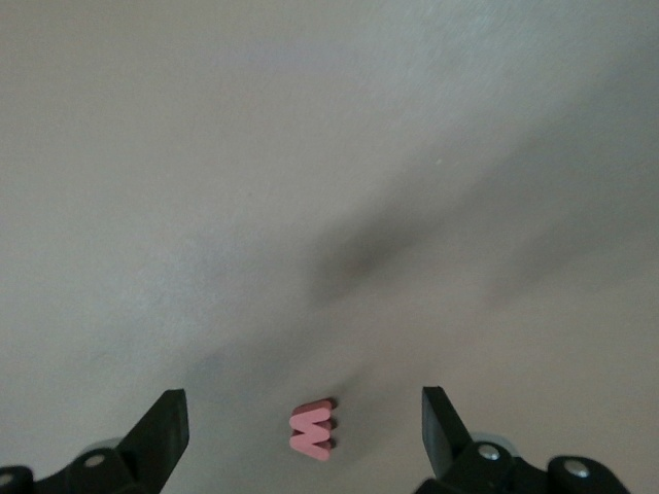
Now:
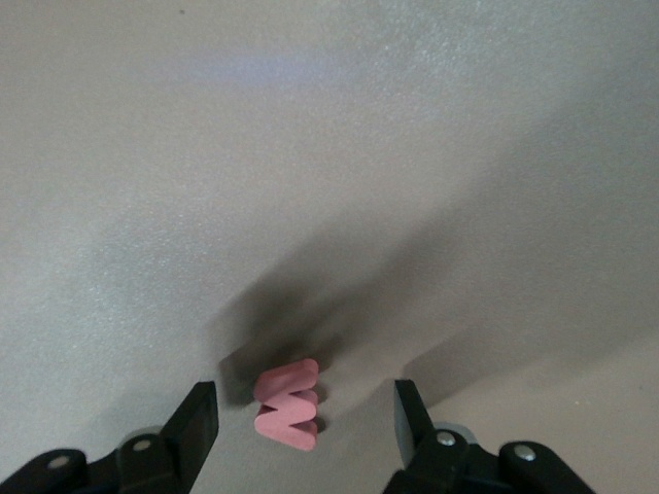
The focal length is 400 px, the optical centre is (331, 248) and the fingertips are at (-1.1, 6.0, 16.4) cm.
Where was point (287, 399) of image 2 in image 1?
[311, 426]
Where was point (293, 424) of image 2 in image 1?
[315, 443]
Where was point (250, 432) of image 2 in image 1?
[286, 448]
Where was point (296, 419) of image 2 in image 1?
[316, 440]
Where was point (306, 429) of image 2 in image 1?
[323, 446]
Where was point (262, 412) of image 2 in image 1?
[294, 434]
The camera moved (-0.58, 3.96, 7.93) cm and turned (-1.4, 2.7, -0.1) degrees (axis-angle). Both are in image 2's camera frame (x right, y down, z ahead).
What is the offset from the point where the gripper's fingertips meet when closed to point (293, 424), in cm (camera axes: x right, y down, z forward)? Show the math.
In image 1: (315, 443)
Lens distortion: small
Without the rotation = (315, 443) rotated by (1.4, -2.7, 0.1) degrees = (296, 432)
Parallax in y = 432 - 424 = 8 px, too small to triangulate
Estimated depth ≈ 15.4 cm
Right of the camera = (x - centre x) · depth / focal length = (293 - 331) · 15.4 / 400 = -1.5 cm
Down from the camera = (y - centre y) · depth / focal length = (424 - 248) · 15.4 / 400 = 6.8 cm
From the fingertips = (right, down, depth) - fingertips = (-1.5, 6.8, 15.4) - (-1.1, 6.0, 16.4) = (-0.4, 0.8, -1.0) cm
Between the fingers? yes
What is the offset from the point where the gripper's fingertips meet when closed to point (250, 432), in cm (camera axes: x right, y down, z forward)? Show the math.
In image 1: (286, 448)
Lens distortion: small
Without the rotation = (286, 448) rotated by (1.4, -2.7, 0.1) degrees = (267, 437)
Parallax in x = 267 - 250 = 17 px
Pixels from centre = 267 - 331 = -64 px
Depth = (focal length · move right - pixels from centre · move ahead) / parallax = (400 · (-0.58) - (-64) · 7.93) / 17 = (-232 - (-507.52)) / 17 = 275.52 / 17 = 16.2 cm
Right of the camera = (x - centre x) · depth / focal length = (250 - 331) · 16.2 / 400 = -3.3 cm
Down from the camera = (y - centre y) · depth / focal length = (432 - 248) · 16.2 / 400 = 7.5 cm
From the fingertips = (right, down, depth) - fingertips = (-3.3, 7.5, 16.2) - (-1.1, 6.0, 16.4) = (-2.2, 1.5, -0.2) cm
Between the fingers? maybe
